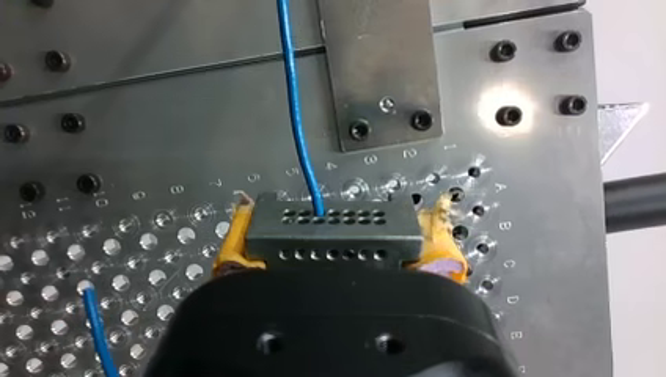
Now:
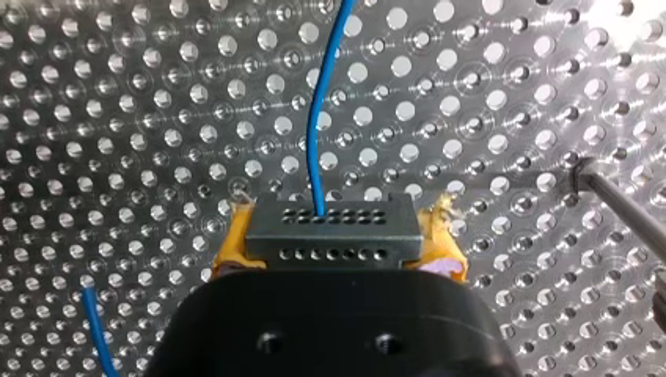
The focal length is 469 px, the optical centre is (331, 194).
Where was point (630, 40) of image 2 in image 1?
hidden
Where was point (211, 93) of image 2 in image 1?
[45, 365]
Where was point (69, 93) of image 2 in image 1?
out of view
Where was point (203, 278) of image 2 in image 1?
out of view
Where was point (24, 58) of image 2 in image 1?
out of view
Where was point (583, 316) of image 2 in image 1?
out of view
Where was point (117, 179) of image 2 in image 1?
out of view
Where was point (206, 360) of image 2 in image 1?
on the gripper
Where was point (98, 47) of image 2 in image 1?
out of view
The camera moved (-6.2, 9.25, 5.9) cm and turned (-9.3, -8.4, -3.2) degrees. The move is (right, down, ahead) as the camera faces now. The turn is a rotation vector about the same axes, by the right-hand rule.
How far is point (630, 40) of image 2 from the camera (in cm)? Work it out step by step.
Match in image 1: hidden, so can't triangulate
Depth: about 19.4 cm
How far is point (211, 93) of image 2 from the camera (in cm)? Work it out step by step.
Match in image 1: (45, 365)
Lens distortion: small
Without the rotation = (45, 365) rotated by (9.3, 8.4, 3.2) degrees = (135, 261)
Parallax in y = 261 - 93 = 168 px
Pixels from centre = 261 - 194 = 67 px
Depth = (focal length * move down - pixels from centre * move ahead) / parallax = (469 * 9.25 - 67 * 5.9) / 168 = (4338.25 - 395.3) / 168 = 3942.95 / 168 = 23.5 cm
